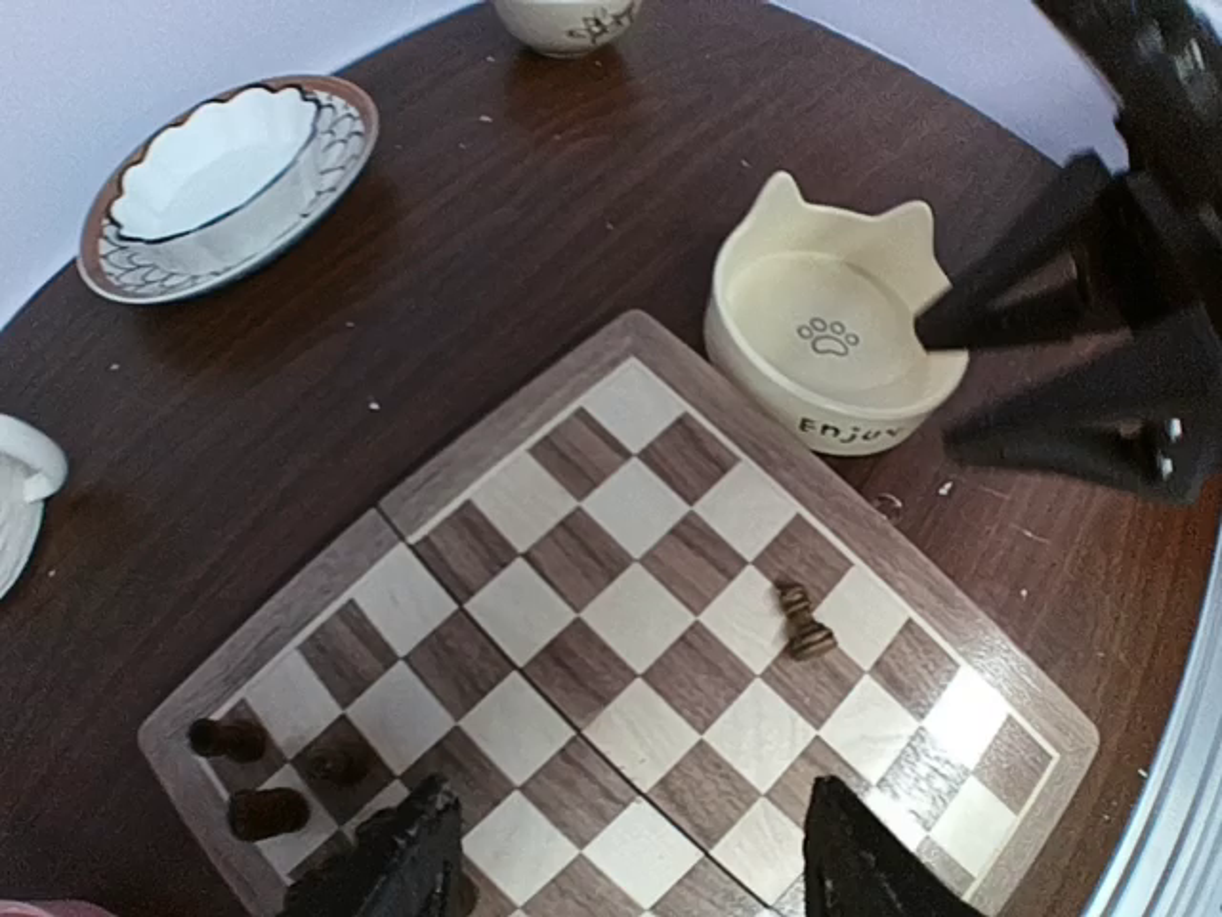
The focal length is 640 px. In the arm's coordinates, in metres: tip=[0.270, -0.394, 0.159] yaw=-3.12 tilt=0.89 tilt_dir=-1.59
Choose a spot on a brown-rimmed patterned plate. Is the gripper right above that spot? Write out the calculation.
Brown-rimmed patterned plate: pixel (117, 266)
Spot straight below the gripper: (615, 793)
Offset right in the image ≈ -0.299 m
Offset up in the image ≈ 0.240 m
Image right, in the arm's axes = (cos(yaw), sin(yaw)) = (cos(-3.12), sin(-3.12)) = (-1.000, -0.022)
Image up, in the arm's axes = (-sin(yaw), cos(yaw)) = (0.022, -1.000)
Move = offset right * image right + offset up * image up = -0.299 * (-1.000, -0.022) + 0.240 * (0.022, -1.000) = (0.304, -0.233) m
Goal = tip + move = (0.270, -0.394) + (0.304, -0.233) = (0.574, -0.627) m
Length of the move = sqrt(0.304^2 + (-0.233)^2) = 0.383 m
Lined up (within 0.02 m)? 0.383 >= 0.02, so no
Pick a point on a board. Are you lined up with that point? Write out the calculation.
Board: pixel (548, 625)
Spot straight below the gripper: (615, 793)
Offset right in the image ≈ -0.025 m
Offset up in the image ≈ 0.059 m
Image right, in the arm's axes = (cos(yaw), sin(yaw)) = (cos(-3.12), sin(-3.12)) = (-1.000, -0.022)
Image up, in the arm's axes = (-sin(yaw), cos(yaw)) = (0.022, -1.000)
Move = offset right * image right + offset up * image up = -0.025 * (-1.000, -0.022) + 0.059 * (0.022, -1.000) = (0.026, -0.058) m
Goal = tip + move = (0.270, -0.394) + (0.026, -0.058) = (0.296, -0.452) m
Length of the move = sqrt(0.026^2 + (-0.058)^2) = 0.064 m
Lined up (within 0.02 m)? 0.064 >= 0.02, so no
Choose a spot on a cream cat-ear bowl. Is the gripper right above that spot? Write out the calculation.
Cream cat-ear bowl: pixel (821, 287)
Spot straight below the gripper: (615, 793)
Offset right in the image ≈ 0.103 m
Offset up in the image ≈ 0.236 m
Image right, in the arm's axes = (cos(yaw), sin(yaw)) = (cos(-3.12), sin(-3.12)) = (-1.000, -0.022)
Image up, in the arm's axes = (-sin(yaw), cos(yaw)) = (0.022, -1.000)
Move = offset right * image right + offset up * image up = 0.103 * (-1.000, -0.022) + 0.236 * (0.022, -1.000) = (-0.098, -0.238) m
Goal = tip + move = (0.270, -0.394) + (-0.098, -0.238) = (0.172, -0.632) m
Length of the move = sqrt((-0.098)^2 + (-0.238)^2) = 0.257 m
Lined up (within 0.02 m)? 0.257 >= 0.02, so no
